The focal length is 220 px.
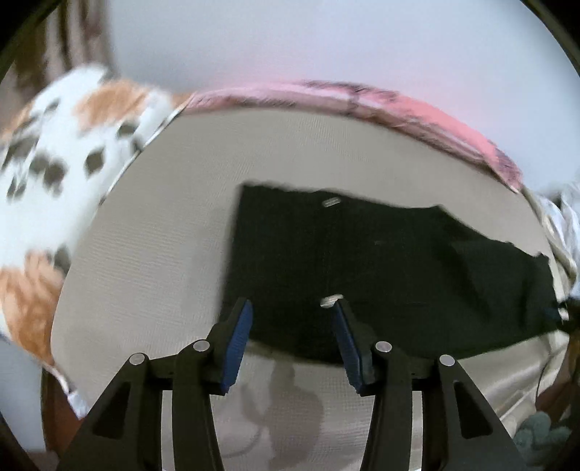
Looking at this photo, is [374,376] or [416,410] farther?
[416,410]

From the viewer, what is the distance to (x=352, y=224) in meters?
0.27

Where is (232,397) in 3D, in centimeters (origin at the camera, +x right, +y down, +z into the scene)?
(-5.4, 14.3, 17.2)

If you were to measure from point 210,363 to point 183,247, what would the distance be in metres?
0.21

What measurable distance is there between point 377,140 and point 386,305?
0.35 m

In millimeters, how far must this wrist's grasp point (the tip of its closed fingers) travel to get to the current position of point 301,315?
90

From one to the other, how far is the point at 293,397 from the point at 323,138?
410 mm

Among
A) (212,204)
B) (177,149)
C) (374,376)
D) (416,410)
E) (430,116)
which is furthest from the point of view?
(430,116)

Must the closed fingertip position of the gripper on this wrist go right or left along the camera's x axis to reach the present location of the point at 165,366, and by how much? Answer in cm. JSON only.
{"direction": "left", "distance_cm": 4.6}

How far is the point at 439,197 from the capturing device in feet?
1.15

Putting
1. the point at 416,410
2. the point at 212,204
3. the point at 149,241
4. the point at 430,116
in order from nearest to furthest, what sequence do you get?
the point at 416,410 → the point at 149,241 → the point at 212,204 → the point at 430,116

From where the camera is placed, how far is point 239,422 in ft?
0.52

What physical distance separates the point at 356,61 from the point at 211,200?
22.75 inches

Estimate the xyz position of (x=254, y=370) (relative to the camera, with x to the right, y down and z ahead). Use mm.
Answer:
(-34, 118, 189)

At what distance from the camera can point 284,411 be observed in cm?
17.0

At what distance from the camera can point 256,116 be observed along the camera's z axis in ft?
1.34

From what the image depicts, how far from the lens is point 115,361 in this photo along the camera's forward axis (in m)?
0.17

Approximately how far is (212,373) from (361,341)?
0.189 ft

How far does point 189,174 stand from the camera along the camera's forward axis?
12.32 inches

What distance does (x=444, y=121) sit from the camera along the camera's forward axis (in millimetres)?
396

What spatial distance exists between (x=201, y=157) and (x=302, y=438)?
41.3 centimetres

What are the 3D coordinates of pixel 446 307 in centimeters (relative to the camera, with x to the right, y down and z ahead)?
(20.3, 7.8, 23.3)

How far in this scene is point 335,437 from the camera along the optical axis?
159 millimetres

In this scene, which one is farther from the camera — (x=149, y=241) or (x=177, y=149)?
(x=177, y=149)

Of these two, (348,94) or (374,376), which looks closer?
(374,376)

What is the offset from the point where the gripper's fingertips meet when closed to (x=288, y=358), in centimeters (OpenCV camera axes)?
(-0.2, 7.3, 6.8)

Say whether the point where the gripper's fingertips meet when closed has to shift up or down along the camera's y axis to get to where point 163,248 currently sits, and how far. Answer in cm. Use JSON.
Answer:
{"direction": "up", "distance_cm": 3.4}
